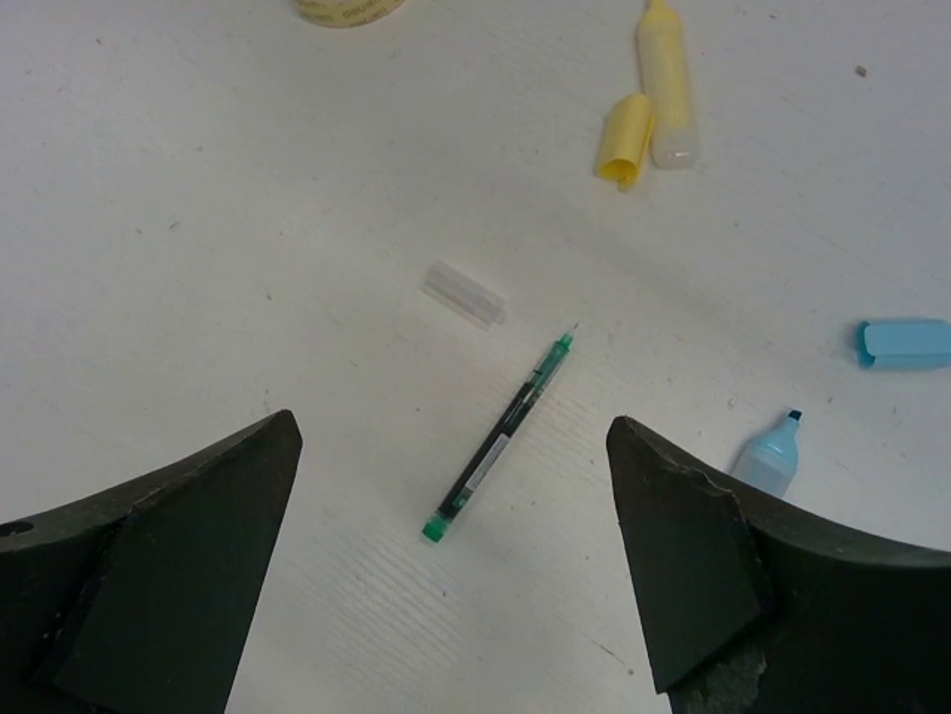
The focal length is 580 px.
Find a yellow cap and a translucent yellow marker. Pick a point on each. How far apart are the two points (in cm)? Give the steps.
Yellow cap: at (626, 140), depth ≈ 28.5 cm
Translucent yellow marker: at (661, 51), depth ≈ 30.2 cm
Gap across the image ≈ 5.9 cm
Depth gap = 30.2 − 28.5 = 1.7 cm
Distance = √(gap across the image² + depth gap²) = √(5.9² + 1.7²) = 6.1 cm
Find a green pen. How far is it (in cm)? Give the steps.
Location: (516, 409)
Opposite edges: (429, 537), (576, 326)
Size in pixels = √((576 − 429)² + (537 − 326)²) = 257 px
Actual size ≈ 12.3 cm
Depth = focal length × actual size ÷ size in pixels = 580 × 12.3 ÷ 257 = 27.8 cm
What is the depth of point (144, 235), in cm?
30.5
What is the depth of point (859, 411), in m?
0.28
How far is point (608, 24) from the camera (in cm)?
32.0
